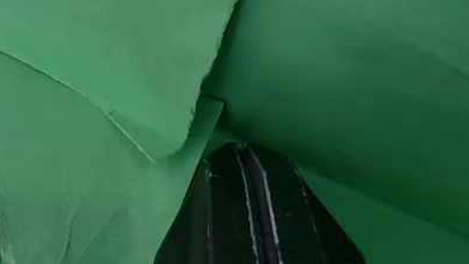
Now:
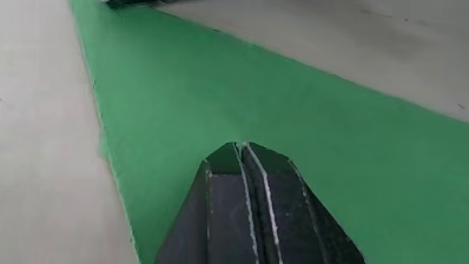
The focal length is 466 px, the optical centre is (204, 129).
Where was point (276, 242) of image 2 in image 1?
on the gripper
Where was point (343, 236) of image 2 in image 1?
on the gripper
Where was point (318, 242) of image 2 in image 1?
on the gripper
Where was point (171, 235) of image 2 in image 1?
on the gripper
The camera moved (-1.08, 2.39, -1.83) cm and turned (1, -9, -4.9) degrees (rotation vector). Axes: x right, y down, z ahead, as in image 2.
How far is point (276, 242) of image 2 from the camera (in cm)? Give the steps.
Same point in image 1: it moves with the camera, so can't triangulate
Estimated depth ≈ 6.4 cm
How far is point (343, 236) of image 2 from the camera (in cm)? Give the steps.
Same point in image 1: it moves with the camera, so can't triangulate
Estimated depth ≈ 6.8 cm
